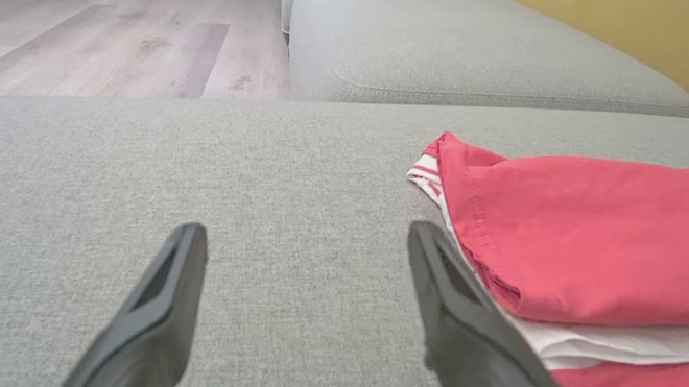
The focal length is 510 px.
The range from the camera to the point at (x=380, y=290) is 24.1 cm.
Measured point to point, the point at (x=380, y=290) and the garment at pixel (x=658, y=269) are 11.8 cm apart.
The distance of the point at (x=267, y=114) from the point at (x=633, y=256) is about 28.7 cm.
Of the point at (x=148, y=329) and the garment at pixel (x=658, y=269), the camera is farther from the garment at pixel (x=658, y=269).
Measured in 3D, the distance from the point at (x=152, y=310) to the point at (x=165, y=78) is 165.8 cm.
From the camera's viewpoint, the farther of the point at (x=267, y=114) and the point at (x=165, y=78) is the point at (x=165, y=78).
